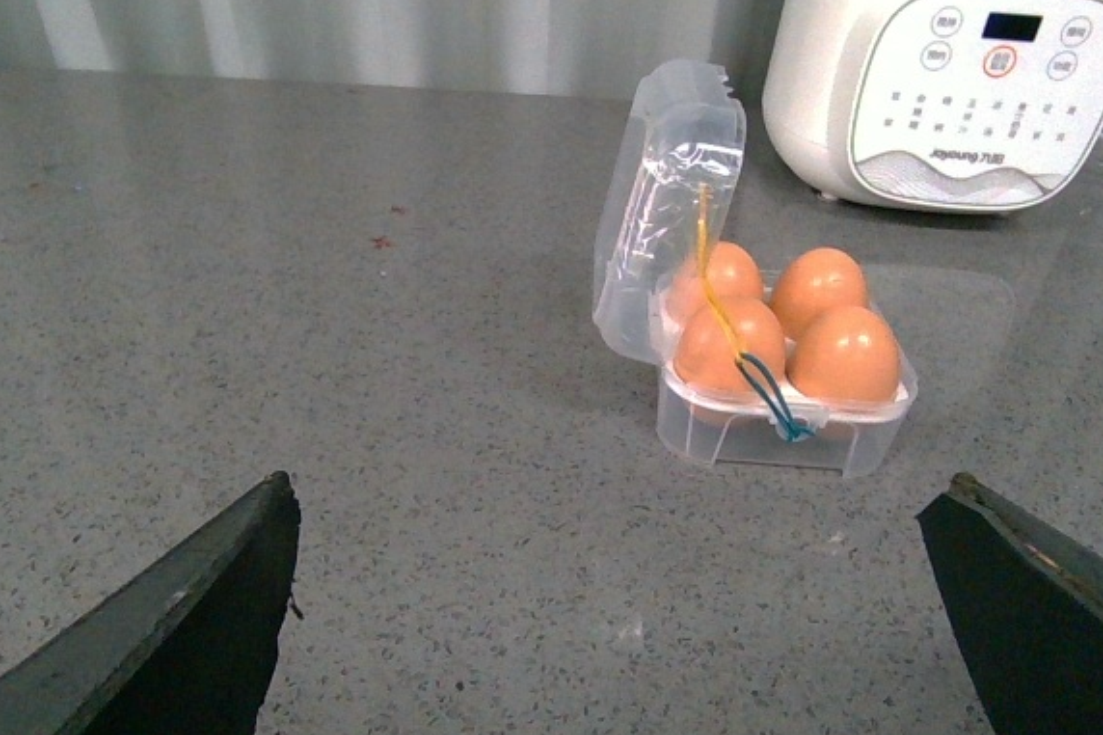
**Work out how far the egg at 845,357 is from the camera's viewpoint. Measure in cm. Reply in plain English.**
The depth of the egg at 845,357 is 28.7 centimetres.

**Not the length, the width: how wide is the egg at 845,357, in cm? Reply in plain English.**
The physical width of the egg at 845,357 comes out to 3.9 centimetres.

